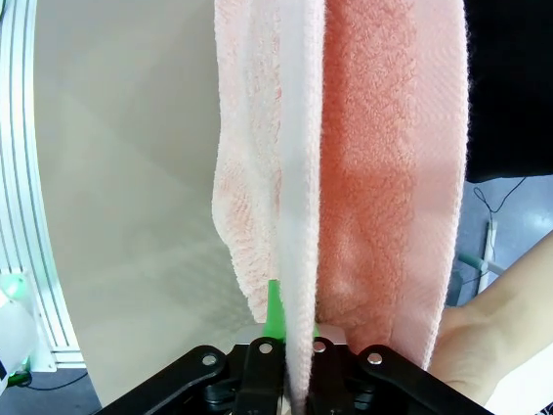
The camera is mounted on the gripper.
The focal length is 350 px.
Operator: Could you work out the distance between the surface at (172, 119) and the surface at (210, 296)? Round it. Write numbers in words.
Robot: twenty-seven centimetres
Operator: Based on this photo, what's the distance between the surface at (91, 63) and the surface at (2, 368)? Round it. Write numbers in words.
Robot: fifty-three centimetres
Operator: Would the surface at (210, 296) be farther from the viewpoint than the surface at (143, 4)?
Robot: yes
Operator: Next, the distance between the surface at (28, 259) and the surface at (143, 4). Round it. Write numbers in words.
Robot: fifty-two centimetres
